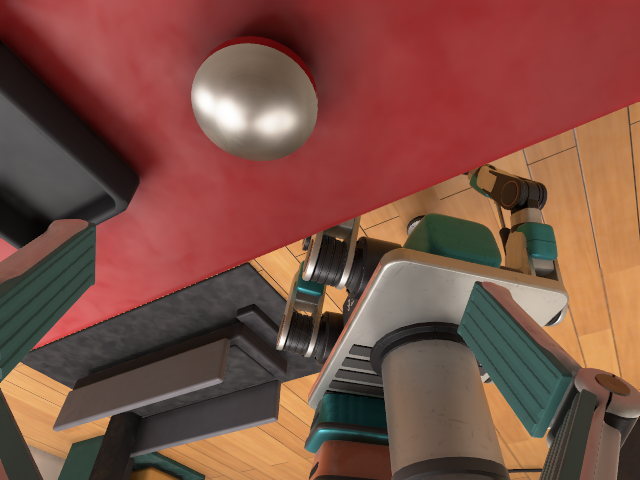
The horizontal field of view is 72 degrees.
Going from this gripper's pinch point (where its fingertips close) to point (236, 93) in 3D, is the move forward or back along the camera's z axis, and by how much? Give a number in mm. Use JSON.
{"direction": "forward", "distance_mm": 23}

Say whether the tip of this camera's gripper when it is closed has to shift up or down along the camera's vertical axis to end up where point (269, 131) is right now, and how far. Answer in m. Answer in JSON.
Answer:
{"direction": "up", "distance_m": 0.067}

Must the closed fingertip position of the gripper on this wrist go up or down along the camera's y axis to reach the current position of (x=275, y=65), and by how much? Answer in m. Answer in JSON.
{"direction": "up", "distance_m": 0.092}

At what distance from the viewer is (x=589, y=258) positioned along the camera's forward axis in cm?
139.5

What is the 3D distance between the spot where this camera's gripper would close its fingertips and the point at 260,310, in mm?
1431

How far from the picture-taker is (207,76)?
0.645ft

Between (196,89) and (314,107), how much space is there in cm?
5.5

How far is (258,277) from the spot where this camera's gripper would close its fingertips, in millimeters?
1302

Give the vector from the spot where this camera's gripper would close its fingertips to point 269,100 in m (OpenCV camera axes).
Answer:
(-0.012, -0.078, 0.025)

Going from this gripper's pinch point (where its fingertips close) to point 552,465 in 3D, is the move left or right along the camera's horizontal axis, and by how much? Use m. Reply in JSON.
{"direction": "right", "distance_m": 0.064}

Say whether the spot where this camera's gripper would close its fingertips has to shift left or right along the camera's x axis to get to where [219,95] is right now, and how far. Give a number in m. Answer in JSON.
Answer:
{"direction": "left", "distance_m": 0.034}

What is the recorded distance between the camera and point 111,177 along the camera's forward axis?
0.800ft

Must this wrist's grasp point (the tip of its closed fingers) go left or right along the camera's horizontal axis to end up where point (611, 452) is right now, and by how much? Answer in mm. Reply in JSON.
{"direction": "right", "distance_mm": 82}

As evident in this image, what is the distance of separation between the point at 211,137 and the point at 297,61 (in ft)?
0.19

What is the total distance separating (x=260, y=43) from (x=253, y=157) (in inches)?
2.20

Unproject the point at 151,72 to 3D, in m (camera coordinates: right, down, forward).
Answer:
(-0.086, -0.085, 0.224)

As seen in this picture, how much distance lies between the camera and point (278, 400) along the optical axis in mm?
1647

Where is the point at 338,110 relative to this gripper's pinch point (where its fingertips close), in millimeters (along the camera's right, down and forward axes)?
(21, -86, 66)

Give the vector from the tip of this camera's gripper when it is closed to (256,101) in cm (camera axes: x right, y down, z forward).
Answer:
(-1.8, -7.8, 2.6)

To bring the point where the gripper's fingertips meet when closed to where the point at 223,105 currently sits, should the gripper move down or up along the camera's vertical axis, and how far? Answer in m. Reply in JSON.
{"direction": "up", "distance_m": 0.077}
